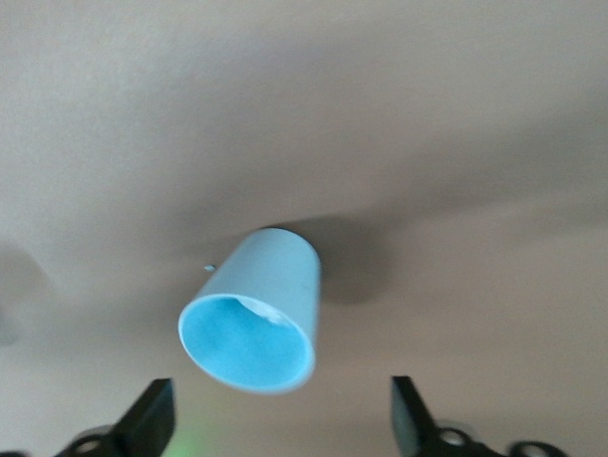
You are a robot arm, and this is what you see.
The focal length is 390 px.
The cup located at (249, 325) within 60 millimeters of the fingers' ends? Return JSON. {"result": false}
